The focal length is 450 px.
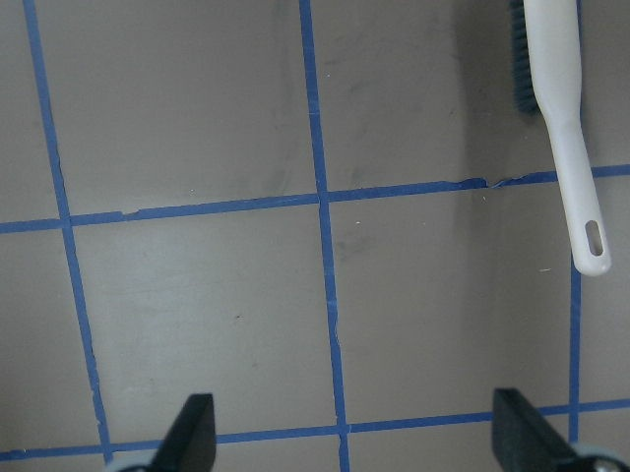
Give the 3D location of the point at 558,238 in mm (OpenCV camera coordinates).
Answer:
(228, 5, 436)

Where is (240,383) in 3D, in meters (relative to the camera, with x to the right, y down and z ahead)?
(-0.081, 0.153, 0.462)

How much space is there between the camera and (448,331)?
452 millimetres

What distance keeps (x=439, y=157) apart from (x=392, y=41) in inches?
4.42

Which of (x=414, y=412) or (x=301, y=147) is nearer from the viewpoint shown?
(x=301, y=147)

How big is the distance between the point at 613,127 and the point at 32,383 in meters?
0.619

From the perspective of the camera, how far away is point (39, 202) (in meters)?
0.429

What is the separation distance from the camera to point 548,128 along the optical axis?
0.371 metres

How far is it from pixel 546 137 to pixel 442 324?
20.3 cm

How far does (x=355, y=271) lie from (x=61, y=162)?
295 millimetres

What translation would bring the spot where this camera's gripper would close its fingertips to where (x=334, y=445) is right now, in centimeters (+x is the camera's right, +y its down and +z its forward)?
(0.3, 16.2, 31.4)

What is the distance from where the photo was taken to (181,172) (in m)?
0.424

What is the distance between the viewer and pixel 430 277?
0.442m

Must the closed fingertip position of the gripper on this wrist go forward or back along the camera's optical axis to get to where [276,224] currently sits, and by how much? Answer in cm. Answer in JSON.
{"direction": "forward", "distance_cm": 27.3}

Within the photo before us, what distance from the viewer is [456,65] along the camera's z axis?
1.339 feet

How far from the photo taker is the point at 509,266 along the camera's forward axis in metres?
0.441

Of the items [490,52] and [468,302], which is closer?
[490,52]

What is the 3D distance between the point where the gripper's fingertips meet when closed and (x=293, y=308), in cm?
29.1

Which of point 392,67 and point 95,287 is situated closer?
point 392,67

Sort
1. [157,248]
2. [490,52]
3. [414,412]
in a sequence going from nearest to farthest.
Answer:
[490,52] < [157,248] < [414,412]

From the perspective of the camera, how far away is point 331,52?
406 millimetres

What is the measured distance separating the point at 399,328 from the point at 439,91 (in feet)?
0.750

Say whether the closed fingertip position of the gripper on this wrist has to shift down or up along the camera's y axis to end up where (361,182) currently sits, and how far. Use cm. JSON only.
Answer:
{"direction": "up", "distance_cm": 10.8}

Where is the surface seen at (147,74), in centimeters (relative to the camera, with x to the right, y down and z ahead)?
(-15.6, -14.3, 40.9)

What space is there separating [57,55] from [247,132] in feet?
0.596

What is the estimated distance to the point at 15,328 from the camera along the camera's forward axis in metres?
0.451

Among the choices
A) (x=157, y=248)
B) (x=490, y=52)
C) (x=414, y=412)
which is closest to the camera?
(x=490, y=52)
